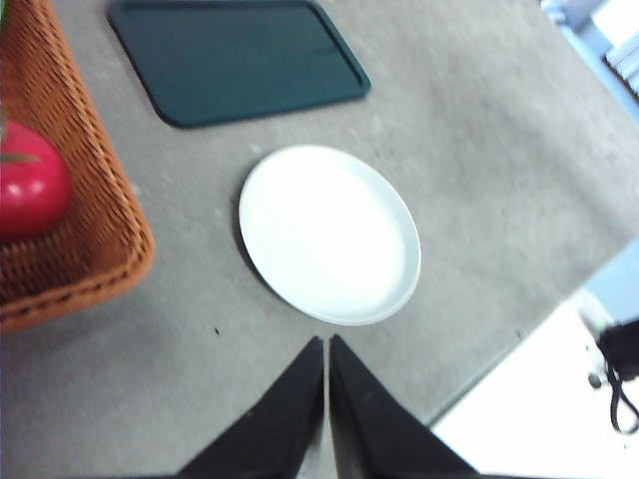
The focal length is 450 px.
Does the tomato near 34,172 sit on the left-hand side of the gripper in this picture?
yes
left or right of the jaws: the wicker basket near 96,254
left
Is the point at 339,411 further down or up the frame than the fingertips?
down
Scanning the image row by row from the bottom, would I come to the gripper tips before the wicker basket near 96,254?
yes
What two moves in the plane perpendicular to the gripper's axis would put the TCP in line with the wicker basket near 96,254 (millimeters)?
left: 163 millimeters, down: 51 millimeters
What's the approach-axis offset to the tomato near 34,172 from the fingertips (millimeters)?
162 millimeters
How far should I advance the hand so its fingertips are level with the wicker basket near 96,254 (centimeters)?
19.2 centimeters
